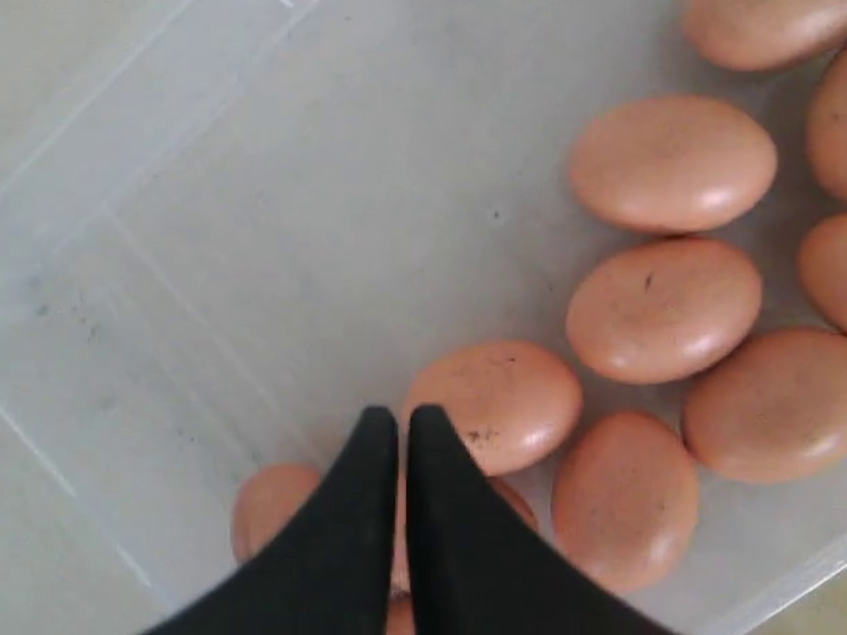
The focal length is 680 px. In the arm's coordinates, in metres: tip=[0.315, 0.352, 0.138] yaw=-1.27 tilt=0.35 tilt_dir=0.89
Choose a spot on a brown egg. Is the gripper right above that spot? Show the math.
Brown egg: at (625, 492)
Where the gripper would land: (463, 354)
Error right in the image ≈ 0.050 m
Error up in the image ≈ -0.038 m
Image right, in the arm's axes = (cos(yaw), sin(yaw)) = (cos(-1.27), sin(-1.27)) = (0.296, -0.955)
Image up, in the arm's axes = (-sin(yaw), cos(yaw)) = (0.955, 0.296)
Move = error right * image right + error up * image up = 0.050 * (0.296, -0.955) + (-0.038) * (0.955, 0.296) = (-0.021, -0.059) m
New position = tip + move = (0.315, 0.352) + (-0.021, -0.059) = (0.294, 0.293) m
Distance to move = sqrt((-0.021)^2 + (-0.059)^2) = 0.063 m
Lined up (within 0.02 m)? 0.063 >= 0.02, so no
